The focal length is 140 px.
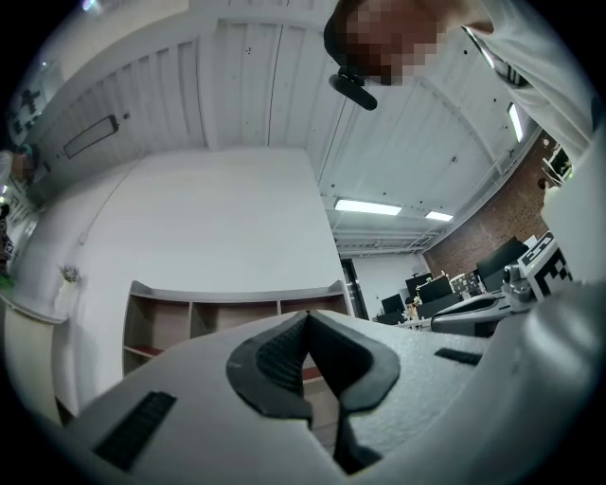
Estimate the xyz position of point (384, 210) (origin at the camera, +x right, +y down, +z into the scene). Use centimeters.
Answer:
(130.0, -49.4, 213.1)

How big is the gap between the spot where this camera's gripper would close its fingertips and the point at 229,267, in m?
0.649

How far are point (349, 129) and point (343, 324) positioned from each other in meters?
2.009

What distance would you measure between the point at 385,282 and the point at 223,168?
468.8 cm

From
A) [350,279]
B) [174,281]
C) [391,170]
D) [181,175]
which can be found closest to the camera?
[174,281]

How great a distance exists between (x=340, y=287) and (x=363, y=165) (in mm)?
1978

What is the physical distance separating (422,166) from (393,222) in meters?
1.584

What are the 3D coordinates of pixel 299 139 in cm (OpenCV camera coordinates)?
(-6.2, -120.3, 149.2)

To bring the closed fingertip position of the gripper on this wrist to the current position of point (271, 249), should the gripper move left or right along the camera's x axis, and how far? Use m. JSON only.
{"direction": "left", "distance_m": 0.184}

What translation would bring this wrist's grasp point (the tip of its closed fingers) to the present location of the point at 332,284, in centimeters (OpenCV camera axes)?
(12.1, 14.8, 52.8)

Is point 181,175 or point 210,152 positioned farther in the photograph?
point 210,152

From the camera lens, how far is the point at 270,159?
1.282 meters

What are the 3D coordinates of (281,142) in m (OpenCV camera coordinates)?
(-0.274, -1.167, 1.491)

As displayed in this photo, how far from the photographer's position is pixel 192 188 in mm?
880

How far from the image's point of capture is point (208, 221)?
0.754 metres

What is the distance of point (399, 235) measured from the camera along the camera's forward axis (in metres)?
3.635

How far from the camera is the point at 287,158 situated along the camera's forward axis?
4.446 ft

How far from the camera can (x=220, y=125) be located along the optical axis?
45.54 inches

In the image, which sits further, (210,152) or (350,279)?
(350,279)

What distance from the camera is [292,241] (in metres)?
0.797

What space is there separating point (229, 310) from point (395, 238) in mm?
4326

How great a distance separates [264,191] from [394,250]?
4.734 metres

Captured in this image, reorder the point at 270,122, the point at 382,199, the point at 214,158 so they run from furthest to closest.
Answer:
1. the point at 382,199
2. the point at 270,122
3. the point at 214,158

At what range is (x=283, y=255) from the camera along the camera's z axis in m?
0.736

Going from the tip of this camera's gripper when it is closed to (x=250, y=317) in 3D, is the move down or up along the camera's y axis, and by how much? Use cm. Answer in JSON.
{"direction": "down", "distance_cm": 27.0}

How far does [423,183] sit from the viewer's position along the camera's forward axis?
222.2 centimetres

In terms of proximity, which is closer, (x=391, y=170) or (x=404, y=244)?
(x=391, y=170)
